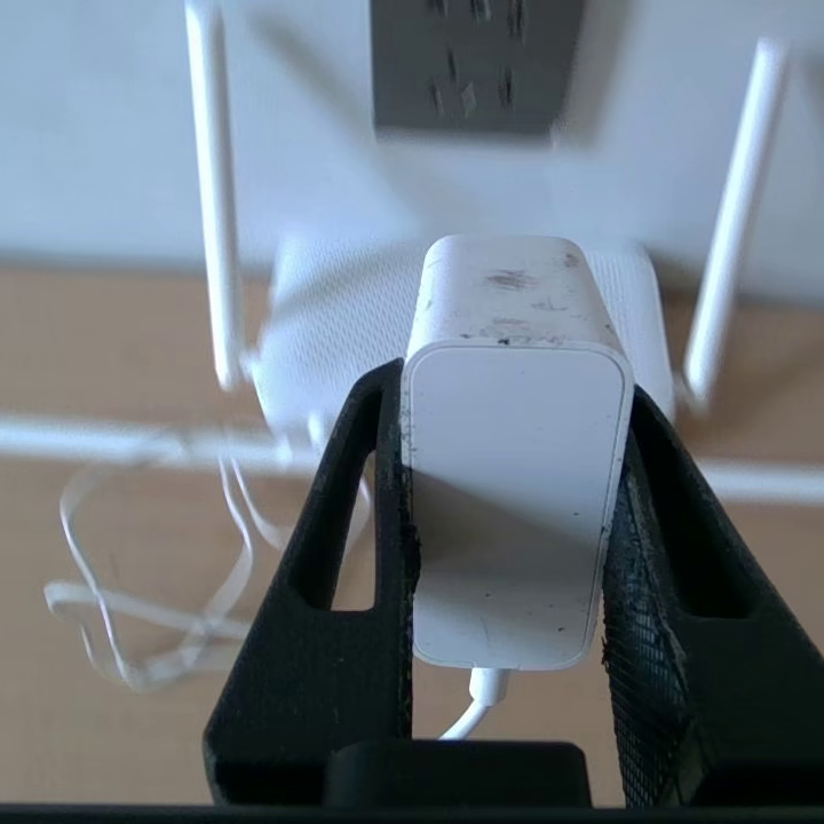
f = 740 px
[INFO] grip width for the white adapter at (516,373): 3 cm
